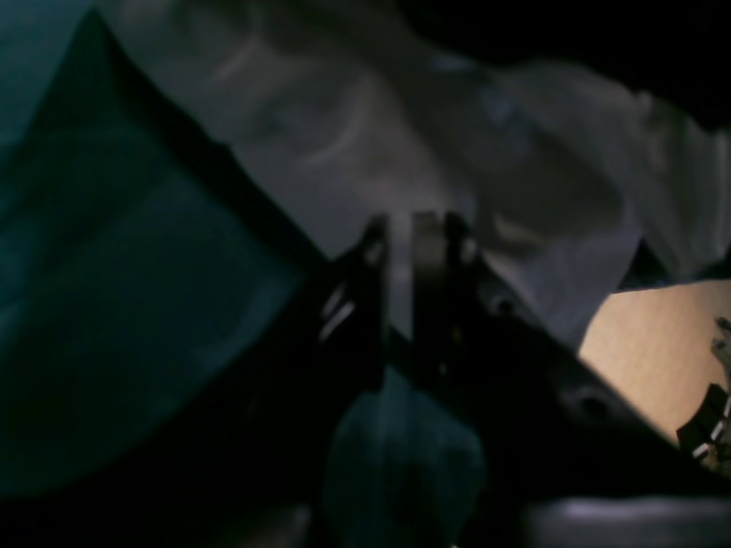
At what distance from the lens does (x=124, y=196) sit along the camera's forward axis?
13.9cm

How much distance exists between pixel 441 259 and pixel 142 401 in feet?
0.33

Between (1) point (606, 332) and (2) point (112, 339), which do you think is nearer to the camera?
(2) point (112, 339)

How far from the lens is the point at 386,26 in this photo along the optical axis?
6.66 inches

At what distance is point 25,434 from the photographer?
0.12 m

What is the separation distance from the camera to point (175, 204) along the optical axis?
0.14 meters

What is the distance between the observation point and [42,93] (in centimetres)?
13.6

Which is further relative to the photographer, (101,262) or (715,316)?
(715,316)

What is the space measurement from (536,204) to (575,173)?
0.03 metres

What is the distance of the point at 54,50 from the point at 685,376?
6.014 feet

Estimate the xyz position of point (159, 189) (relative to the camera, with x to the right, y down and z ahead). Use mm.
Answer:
(-66, -28, 143)

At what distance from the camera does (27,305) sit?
12.6cm

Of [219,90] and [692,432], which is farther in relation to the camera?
[692,432]

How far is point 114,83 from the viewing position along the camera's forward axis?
0.14 meters

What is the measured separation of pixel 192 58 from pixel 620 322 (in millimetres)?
1493

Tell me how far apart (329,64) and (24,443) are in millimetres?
154

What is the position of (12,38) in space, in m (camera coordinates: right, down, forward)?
(-0.104, -0.070, 0.135)

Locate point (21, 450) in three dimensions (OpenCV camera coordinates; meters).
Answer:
(-0.091, 0.047, 0.121)

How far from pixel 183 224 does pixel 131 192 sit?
17 millimetres

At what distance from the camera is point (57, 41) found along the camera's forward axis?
0.456 feet

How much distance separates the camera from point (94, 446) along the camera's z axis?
0.13 meters
